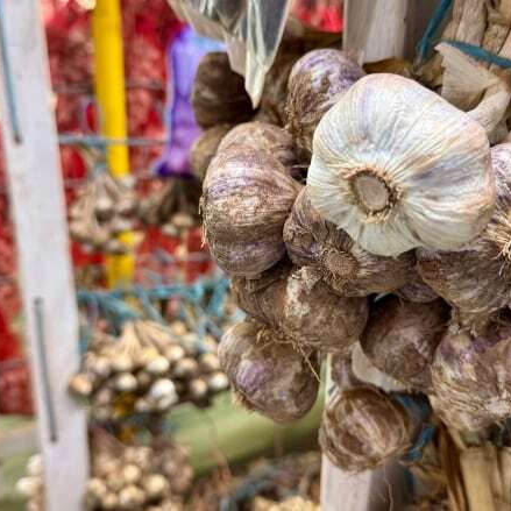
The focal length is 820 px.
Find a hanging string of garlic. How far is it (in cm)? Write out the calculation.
Position in the image: (146, 373)
Endpoints: (70, 381), (219, 364)
Span in pixels = √((219 - 70)² + (381 - 364)²) = 150 px
Actual span ≈ 24.3 cm
Distance from the camera = focal length · actual span / span in pixels = 820 · 24.3 / 150 = 132.8 cm
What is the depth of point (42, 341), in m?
1.235
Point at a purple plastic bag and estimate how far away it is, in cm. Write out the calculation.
Position in the image: (181, 100)
Endpoints: (172, 175), (191, 28)
Span in pixels = √((191 - 172)² + (175 - 28)²) = 148 px
Actual span ≈ 21.0 cm
Distance from the camera = focal length · actual span / span in pixels = 820 · 21.0 / 148 = 116.4 cm
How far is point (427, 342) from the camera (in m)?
0.516
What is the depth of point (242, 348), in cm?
57.6
